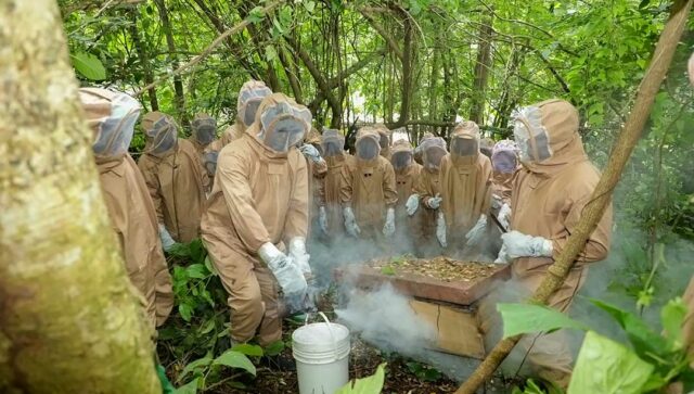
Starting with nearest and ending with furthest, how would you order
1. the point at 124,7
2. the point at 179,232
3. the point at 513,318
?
the point at 513,318
the point at 124,7
the point at 179,232

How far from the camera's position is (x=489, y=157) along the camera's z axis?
8.07 m

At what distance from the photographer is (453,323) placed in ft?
12.8

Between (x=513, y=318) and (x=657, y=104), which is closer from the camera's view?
(x=513, y=318)

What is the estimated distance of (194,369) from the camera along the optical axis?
11.7ft

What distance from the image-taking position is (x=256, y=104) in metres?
6.18

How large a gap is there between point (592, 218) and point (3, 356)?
1727mm

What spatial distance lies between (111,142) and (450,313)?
2.58 meters

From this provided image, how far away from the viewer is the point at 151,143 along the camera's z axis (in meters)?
6.28

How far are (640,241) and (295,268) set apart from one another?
3041mm

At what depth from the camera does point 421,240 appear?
851 centimetres

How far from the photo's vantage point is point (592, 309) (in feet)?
13.7

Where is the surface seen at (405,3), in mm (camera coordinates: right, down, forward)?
(647, -2153, 6070)

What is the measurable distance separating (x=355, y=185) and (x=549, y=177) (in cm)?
442

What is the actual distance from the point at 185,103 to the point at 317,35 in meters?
2.14

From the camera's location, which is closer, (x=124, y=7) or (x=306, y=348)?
(x=306, y=348)

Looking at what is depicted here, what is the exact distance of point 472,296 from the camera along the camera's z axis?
3.82 meters

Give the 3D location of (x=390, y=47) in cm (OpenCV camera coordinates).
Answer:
(62, -212, 770)

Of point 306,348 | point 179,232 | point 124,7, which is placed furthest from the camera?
point 179,232

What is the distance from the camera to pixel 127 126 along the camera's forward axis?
136 inches

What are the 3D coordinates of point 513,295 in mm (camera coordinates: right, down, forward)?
(1256, 745, 4105)

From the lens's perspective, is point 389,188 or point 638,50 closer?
point 638,50

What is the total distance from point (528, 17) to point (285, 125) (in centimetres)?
626
